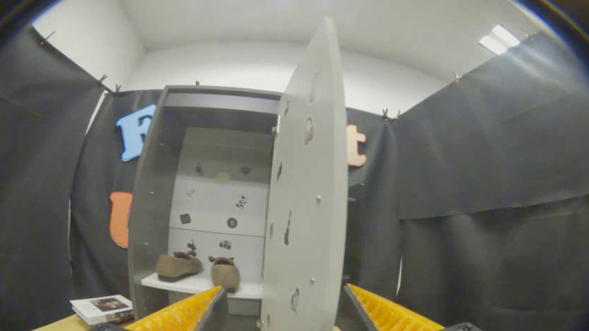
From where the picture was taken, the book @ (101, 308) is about 0.409 metres away.
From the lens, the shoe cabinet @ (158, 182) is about 0.620 metres away.
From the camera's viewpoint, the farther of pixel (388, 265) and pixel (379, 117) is pixel (379, 117).
